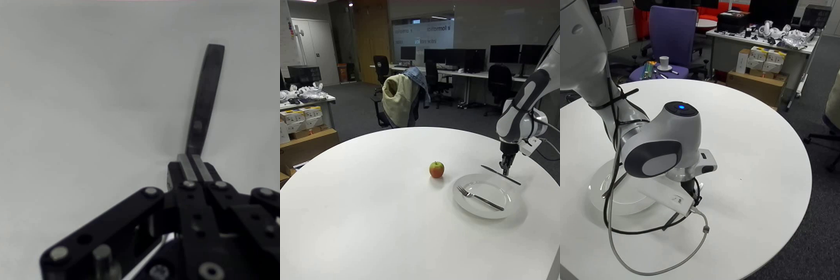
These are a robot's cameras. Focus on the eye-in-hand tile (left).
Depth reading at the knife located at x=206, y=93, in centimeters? 15.8 centimetres
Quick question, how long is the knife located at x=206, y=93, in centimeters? 6.6 centimetres
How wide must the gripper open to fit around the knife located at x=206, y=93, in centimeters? 1.2 centimetres
